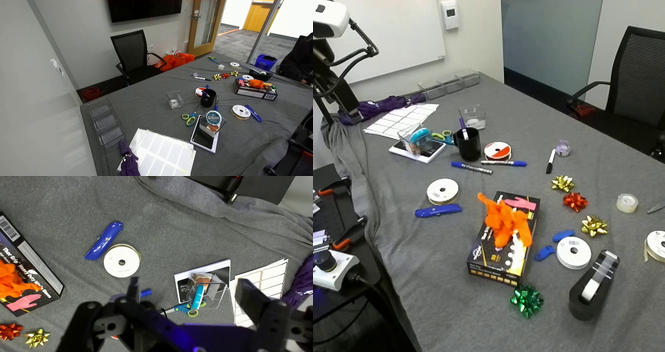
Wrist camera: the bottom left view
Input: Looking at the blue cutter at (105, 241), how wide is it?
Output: 1.3in
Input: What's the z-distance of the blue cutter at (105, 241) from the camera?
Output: 19.1in
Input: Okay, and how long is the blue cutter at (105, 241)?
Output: 5.4in
